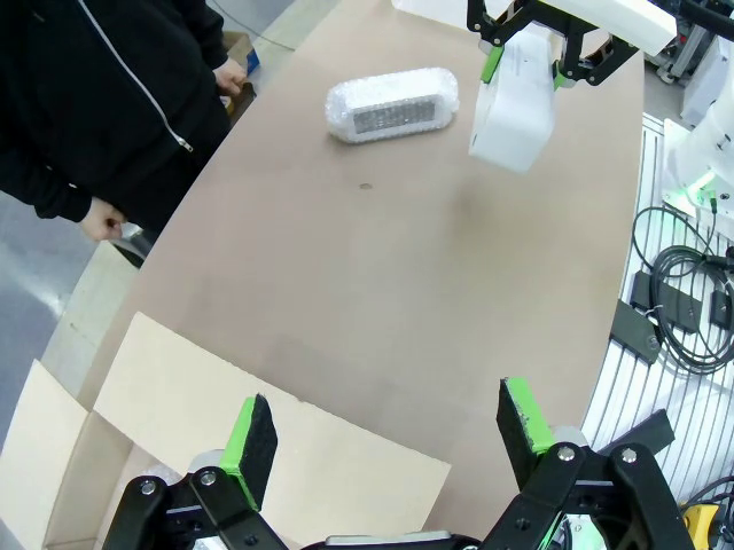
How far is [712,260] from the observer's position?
0.56 m

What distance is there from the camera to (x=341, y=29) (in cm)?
65.3

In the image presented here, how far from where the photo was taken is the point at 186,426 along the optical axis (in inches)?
13.56

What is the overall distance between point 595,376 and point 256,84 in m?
1.96

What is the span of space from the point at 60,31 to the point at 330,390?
582 mm

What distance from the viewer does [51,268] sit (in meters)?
1.59

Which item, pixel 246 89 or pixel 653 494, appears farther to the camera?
pixel 246 89

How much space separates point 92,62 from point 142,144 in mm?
166

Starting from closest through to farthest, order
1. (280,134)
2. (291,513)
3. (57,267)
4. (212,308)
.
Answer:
1. (291,513)
2. (212,308)
3. (280,134)
4. (57,267)

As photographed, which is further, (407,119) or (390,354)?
(407,119)

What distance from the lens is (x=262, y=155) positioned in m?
0.57

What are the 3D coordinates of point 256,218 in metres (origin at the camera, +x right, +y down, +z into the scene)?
(-0.145, -0.081, 0.533)

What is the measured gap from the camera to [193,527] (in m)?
0.09

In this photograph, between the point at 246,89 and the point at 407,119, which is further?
the point at 246,89

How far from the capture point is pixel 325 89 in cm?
60.1

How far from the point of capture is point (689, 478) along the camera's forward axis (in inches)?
18.83

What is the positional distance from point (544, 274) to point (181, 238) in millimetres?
477

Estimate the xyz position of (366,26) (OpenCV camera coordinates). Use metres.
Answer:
(0.000, -0.452, 0.650)

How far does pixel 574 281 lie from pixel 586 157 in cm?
19.7

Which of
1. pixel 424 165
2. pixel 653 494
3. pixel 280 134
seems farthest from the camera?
pixel 280 134

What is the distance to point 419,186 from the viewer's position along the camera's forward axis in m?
0.53

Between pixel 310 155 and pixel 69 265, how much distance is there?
5.451 feet

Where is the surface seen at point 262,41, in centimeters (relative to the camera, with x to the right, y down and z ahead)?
(-56.8, -129.5, 196.1)
